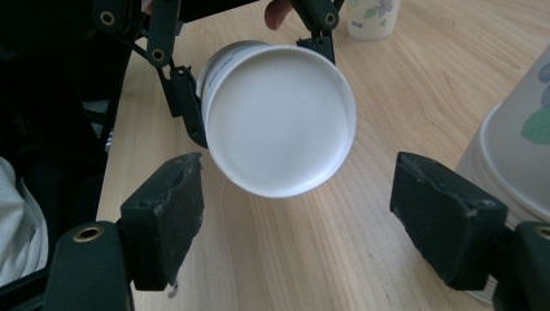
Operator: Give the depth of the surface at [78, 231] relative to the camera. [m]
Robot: Seen from the camera, the surface at [78, 231] lies at a depth of 0.06 meters.
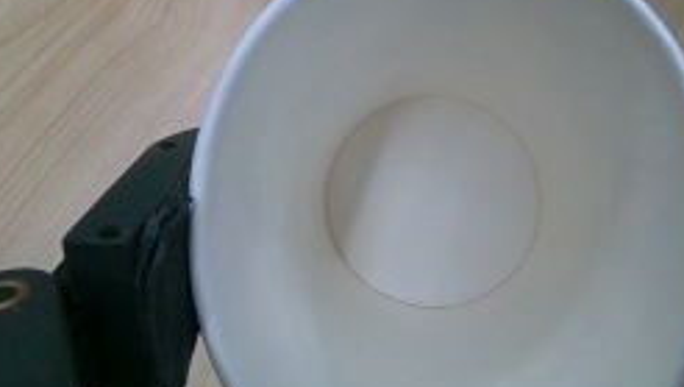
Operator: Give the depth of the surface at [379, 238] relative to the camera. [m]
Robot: Seen from the camera, the surface at [379, 238] lies at a depth of 0.14 meters.
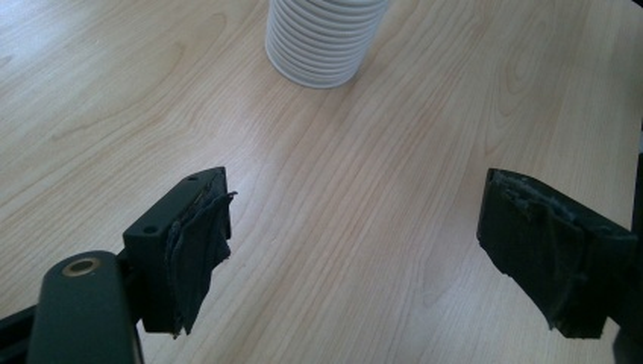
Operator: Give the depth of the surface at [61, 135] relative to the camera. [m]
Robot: Seen from the camera, the surface at [61, 135] lies at a depth of 0.18 meters.
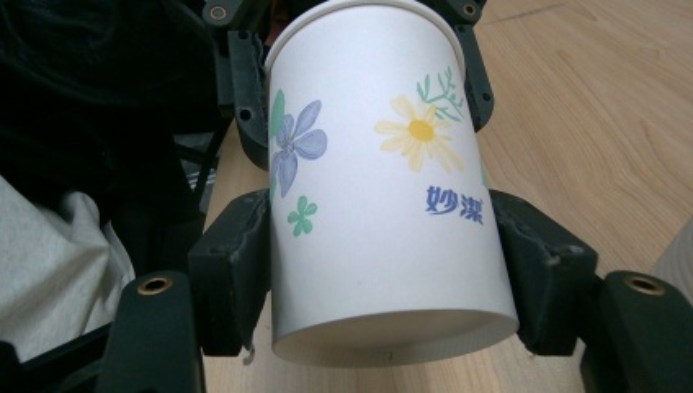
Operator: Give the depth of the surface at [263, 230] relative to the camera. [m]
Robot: Seen from the camera, the surface at [263, 230] lies at a depth of 0.08 meters.
